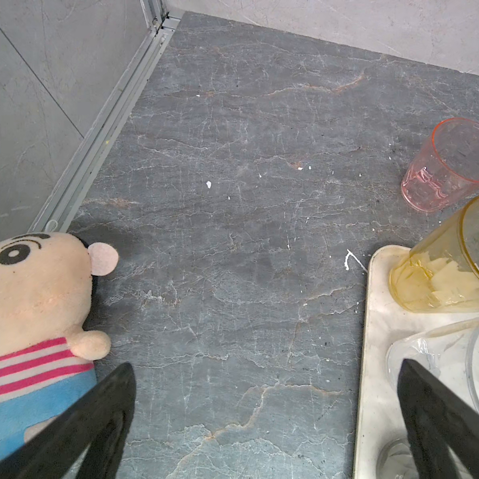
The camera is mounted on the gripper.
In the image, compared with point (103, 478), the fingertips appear higher.
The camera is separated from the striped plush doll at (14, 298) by 21.4 centimeters.
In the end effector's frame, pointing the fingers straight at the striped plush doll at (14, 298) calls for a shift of 20.3 centimeters to the left and 5.5 centimeters down.
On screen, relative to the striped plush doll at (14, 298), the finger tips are lower.
